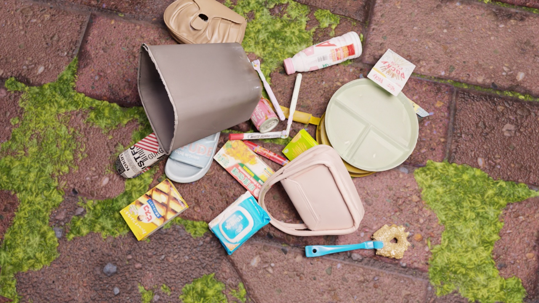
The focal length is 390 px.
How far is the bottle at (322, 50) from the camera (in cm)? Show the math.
Edge pixels: (284, 68), (361, 42)
Real size across the view: about 20.8 cm
Size in the image = sqrt((361 - 284)^2 + (68 - 42)^2) = 81 px
Depth = focal length * real size / size in the image = 390 * 20.8 / 81 = 100.1 cm
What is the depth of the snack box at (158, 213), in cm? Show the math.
Edge pixels: (129, 227), (179, 192)
Real size across the view: about 14.8 cm
Size in the image = sqrt((179 - 129)^2 + (227 - 192)^2) = 61 px
Depth = focal length * real size / size in the image = 390 * 14.8 / 61 = 94.6 cm
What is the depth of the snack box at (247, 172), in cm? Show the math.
Edge pixels: (223, 145), (263, 183)
Real size across the view: about 13.6 cm
Size in the image = sqrt((263 - 223)^2 + (183 - 145)^2) = 55 px
Depth = focal length * real size / size in the image = 390 * 13.6 / 55 = 96.4 cm
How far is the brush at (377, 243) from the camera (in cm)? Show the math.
Edge pixels: (305, 246), (407, 248)
Real size across the view: about 24.0 cm
Size in the image = sqrt((407 - 305)^2 + (248 - 246)^2) = 102 px
Depth = focal length * real size / size in the image = 390 * 24.0 / 102 = 91.8 cm
